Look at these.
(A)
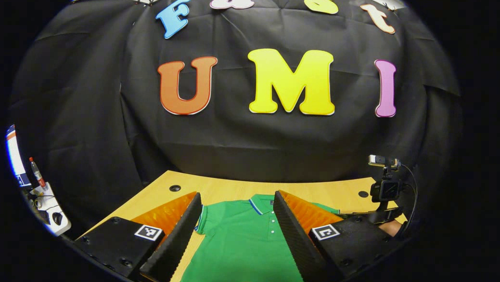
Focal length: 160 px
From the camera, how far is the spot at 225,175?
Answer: 701 millimetres
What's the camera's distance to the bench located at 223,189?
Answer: 609 millimetres
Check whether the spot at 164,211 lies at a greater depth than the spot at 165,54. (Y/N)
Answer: N
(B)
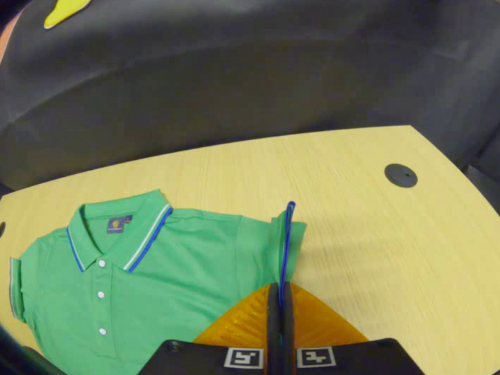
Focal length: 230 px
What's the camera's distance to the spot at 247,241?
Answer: 246 millimetres
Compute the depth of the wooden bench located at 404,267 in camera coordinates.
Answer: 186 millimetres
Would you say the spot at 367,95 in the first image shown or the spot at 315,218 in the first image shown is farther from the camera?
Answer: the spot at 367,95 in the first image shown
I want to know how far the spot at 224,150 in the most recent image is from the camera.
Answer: 385 millimetres
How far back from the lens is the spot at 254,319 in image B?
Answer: 97 millimetres
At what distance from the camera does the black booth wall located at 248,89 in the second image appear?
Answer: 323 millimetres
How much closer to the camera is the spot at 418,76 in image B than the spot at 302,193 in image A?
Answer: 268 millimetres
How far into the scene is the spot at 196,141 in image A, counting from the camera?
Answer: 662 millimetres
